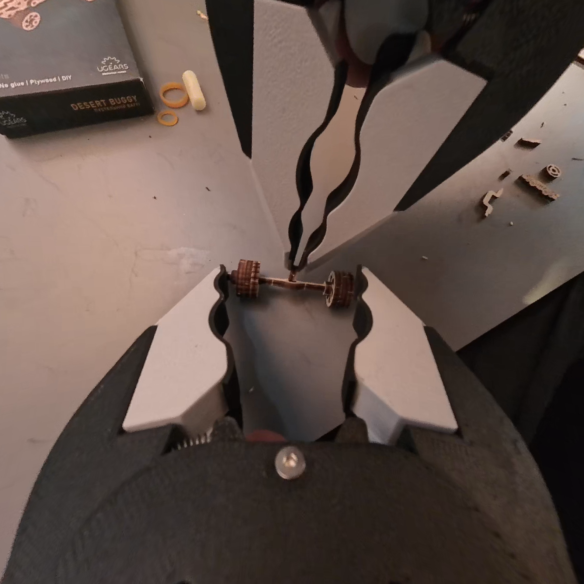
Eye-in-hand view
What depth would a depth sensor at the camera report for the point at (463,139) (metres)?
0.072 meters
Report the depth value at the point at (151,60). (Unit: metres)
0.186 meters
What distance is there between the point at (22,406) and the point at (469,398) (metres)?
0.192 meters
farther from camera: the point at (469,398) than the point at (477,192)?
no
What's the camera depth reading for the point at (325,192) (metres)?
0.177 meters
